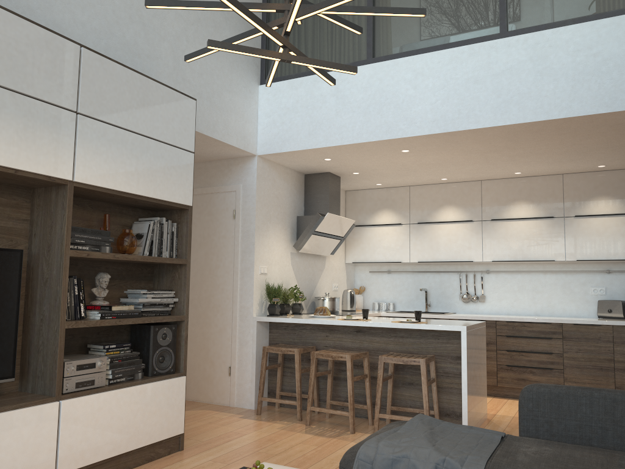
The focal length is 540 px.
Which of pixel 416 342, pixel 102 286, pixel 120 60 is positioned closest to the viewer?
pixel 102 286

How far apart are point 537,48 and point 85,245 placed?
3.52 m

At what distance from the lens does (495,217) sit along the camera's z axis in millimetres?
6165

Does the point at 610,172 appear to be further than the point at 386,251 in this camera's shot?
No

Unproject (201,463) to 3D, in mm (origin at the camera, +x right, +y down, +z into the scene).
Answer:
(-708, 1461, 3460)

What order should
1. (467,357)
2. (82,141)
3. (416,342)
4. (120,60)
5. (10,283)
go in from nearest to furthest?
(10,283) → (82,141) → (120,60) → (467,357) → (416,342)

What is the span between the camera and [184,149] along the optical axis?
3.83 m

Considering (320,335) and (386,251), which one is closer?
(320,335)

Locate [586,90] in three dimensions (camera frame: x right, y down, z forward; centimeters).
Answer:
(199, -105, 394)

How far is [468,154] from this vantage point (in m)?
5.11

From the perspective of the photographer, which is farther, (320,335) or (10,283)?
(320,335)

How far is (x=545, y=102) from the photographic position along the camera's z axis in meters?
4.06

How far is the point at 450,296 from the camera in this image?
6.64 meters

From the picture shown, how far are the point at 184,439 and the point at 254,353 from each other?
1.40m

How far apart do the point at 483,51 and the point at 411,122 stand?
30.6 inches

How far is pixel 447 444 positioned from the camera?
95.1 inches

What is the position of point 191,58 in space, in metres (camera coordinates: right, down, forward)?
(-0.54, -0.79, 2.43)

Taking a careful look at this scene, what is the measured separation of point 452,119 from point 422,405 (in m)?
2.36

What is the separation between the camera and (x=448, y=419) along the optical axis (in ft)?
14.4

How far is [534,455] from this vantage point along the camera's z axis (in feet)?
7.69

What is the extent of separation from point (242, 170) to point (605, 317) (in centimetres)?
407

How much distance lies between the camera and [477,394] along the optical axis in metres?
4.46

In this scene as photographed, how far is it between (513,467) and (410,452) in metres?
0.41
